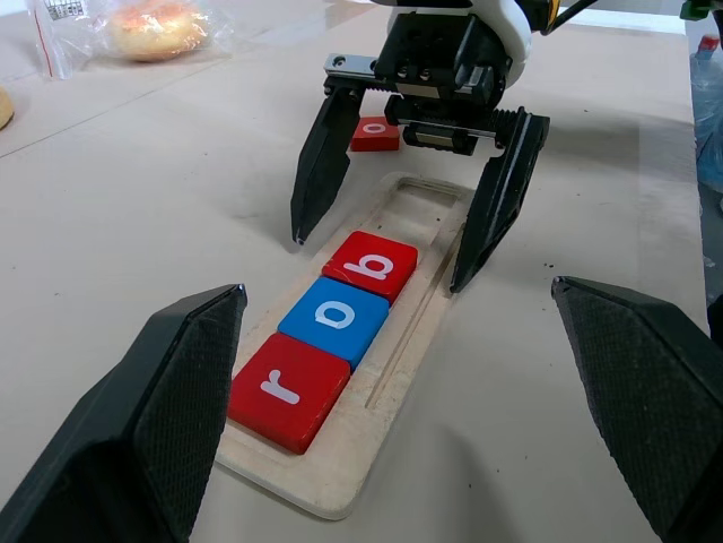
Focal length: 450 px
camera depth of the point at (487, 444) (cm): 13.5
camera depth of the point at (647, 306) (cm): 7.6
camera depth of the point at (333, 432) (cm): 13.3
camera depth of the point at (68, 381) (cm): 15.3
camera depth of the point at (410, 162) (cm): 26.3
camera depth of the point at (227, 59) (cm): 41.5
